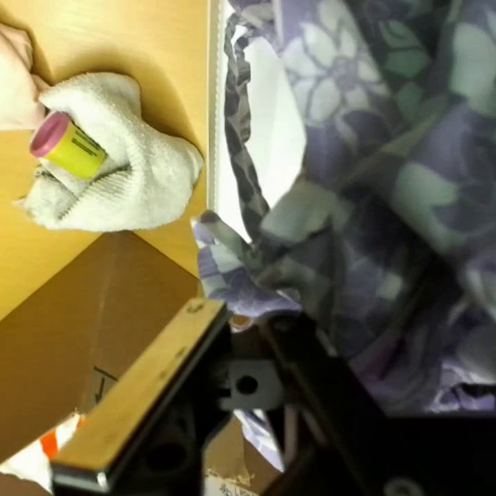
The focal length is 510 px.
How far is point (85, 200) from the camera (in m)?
0.503
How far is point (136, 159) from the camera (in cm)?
47.4
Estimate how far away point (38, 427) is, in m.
0.441
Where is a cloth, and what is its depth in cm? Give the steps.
Position in the image: (135, 197)
Edge pixels: (102, 231), (130, 78)
Span in pixels = √((130 - 102)² + (231 - 78)²) = 156 px
Actual span ≈ 15.5 cm
Distance from the camera = focal length · actual span / span in pixels = 510 · 15.5 / 156 = 50.7 cm
